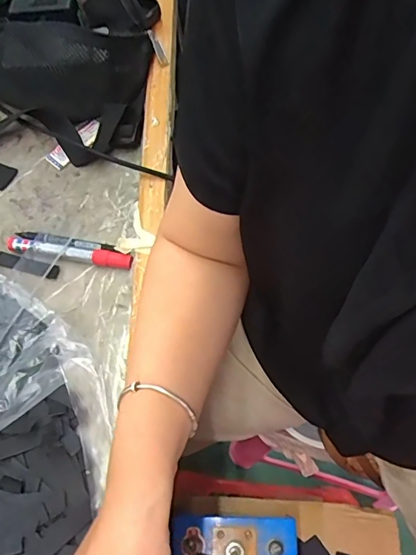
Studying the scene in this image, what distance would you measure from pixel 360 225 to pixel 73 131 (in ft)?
1.42

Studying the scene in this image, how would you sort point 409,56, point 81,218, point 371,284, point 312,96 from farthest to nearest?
point 81,218 > point 371,284 > point 312,96 > point 409,56

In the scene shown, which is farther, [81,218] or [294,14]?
[81,218]

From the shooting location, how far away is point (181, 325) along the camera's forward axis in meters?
0.35

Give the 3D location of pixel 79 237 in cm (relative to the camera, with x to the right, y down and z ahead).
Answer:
(-13.8, -4.3, 50.5)

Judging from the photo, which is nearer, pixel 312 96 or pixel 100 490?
pixel 312 96

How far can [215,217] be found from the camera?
334 millimetres

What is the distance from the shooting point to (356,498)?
37.48 inches

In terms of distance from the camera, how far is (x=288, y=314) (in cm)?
36.1

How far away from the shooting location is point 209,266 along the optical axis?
368 mm

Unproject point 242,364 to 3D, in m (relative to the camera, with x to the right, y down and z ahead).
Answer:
(0.038, 0.098, 0.529)

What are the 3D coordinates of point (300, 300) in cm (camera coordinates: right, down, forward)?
(6.5, 1.6, 33.0)

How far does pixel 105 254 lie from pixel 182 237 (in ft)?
0.46

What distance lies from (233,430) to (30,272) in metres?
0.30

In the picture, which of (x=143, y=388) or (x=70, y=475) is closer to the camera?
(x=143, y=388)

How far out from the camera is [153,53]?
22.57 inches

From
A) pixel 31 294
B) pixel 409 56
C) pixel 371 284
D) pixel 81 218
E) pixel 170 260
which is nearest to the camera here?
pixel 409 56

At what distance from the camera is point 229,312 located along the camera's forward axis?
1.240 ft

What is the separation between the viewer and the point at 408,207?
0.22 meters

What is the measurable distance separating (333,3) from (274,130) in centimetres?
6.5

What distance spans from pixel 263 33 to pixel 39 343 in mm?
341

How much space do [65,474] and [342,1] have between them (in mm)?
390

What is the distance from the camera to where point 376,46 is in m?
0.20
